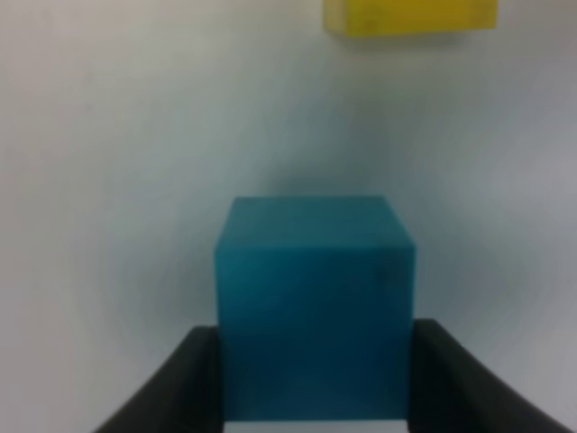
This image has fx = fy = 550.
Measured from the camera, the spot at pixel (542, 150) is 20.9 cm away.
The image puts the spot at pixel (71, 76) at a depth of 17.5 cm.
From the camera's viewpoint, the closer of the spot at pixel (17, 372) and the spot at pixel (114, 59) is the spot at pixel (114, 59).
In camera coordinates, the spot at pixel (8, 336) has a depth of 20.1 cm.
The distance separating the spot at pixel (114, 59) and the spot at pixel (289, 113) is roughly 5.9 cm.
The spot at pixel (289, 113) has a depth from the camera of 18.9 cm.
The spot at pixel (485, 35) is at a depth of 19.1 cm.
